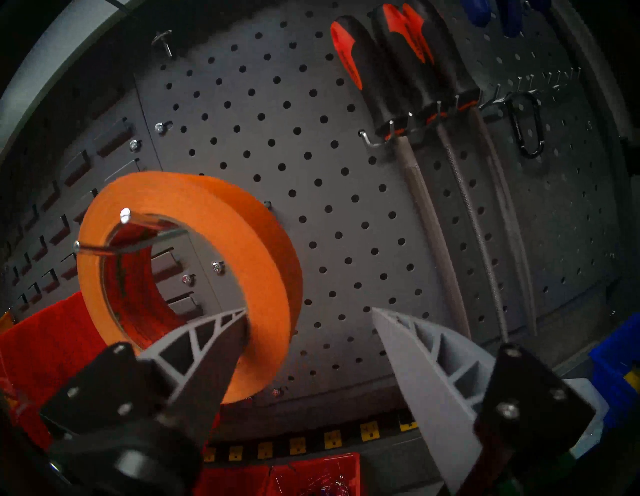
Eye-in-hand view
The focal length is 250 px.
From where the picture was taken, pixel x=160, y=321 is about 5.4 in away.
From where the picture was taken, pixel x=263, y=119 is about 8.4 in away.
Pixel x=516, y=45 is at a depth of 6.8 in.
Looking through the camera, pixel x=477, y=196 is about 7.9 in away.
